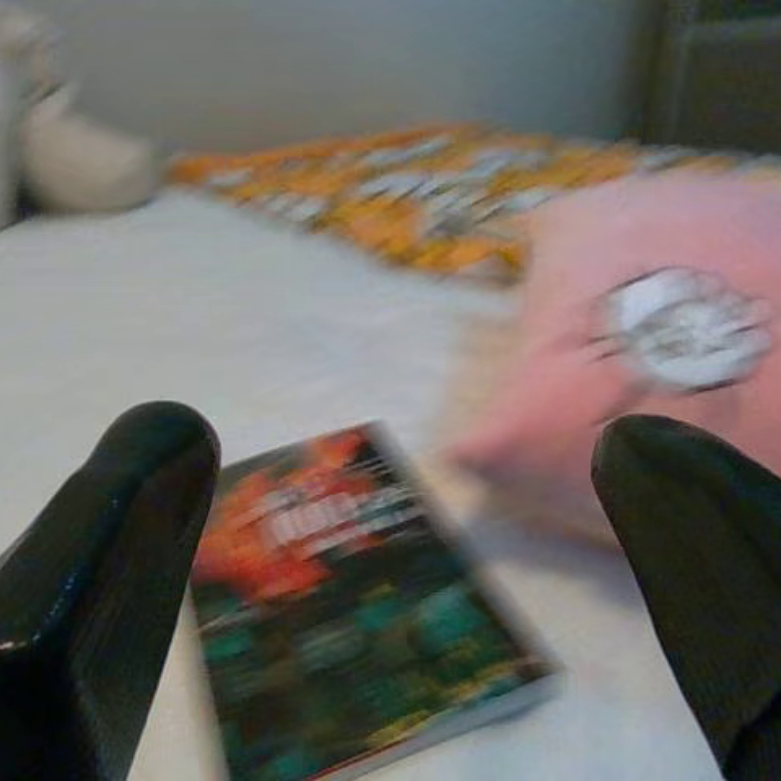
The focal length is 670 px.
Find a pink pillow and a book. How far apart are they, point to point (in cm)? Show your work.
Pink pillow: at (706, 301), depth: about 32.3 cm
Book: at (357, 643), depth: about 28.8 cm
Difference across the image: about 22.9 cm
Depth difference = 32.3 - 28.8 = 3.5 cm
Straight-line distance = sqrt(difference across the image^2 + depth difference^2) = sqrt(22.9^2 + 3.5^2) = 23.2 cm
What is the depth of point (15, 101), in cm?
96.7
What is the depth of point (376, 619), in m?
0.298
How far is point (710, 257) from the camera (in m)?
0.351
